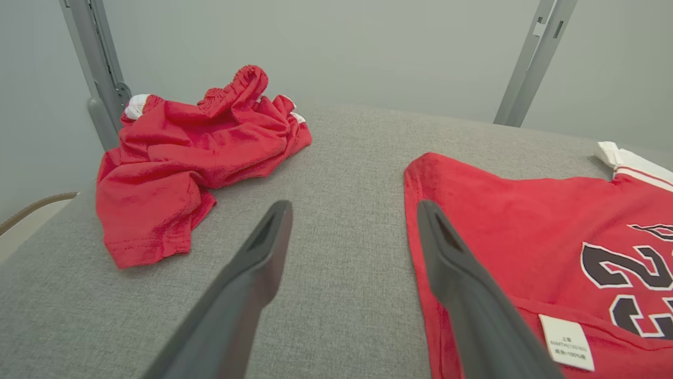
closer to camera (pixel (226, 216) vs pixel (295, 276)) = pixel (295, 276)
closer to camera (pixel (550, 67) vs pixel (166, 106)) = pixel (166, 106)
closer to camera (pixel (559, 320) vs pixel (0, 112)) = pixel (559, 320)
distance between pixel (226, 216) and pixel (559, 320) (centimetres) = 25
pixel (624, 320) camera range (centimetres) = 21
